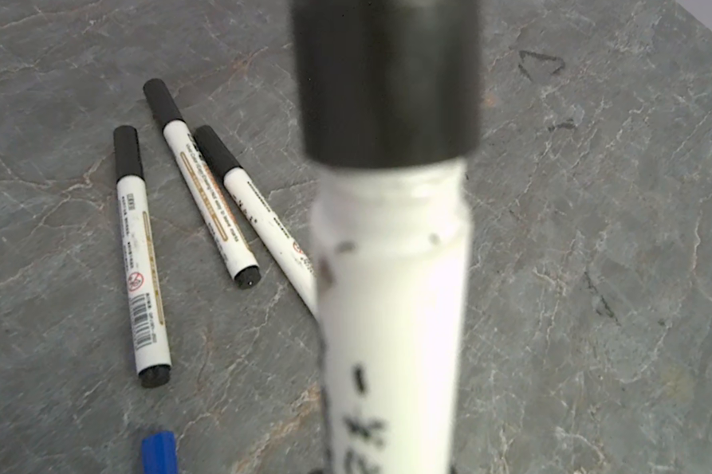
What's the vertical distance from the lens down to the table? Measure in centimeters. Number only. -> 26.0
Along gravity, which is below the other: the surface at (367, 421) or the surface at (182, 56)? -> surface at (182, 56)
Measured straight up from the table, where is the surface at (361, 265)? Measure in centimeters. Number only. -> 22.0
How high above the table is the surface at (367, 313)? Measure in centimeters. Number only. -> 21.6
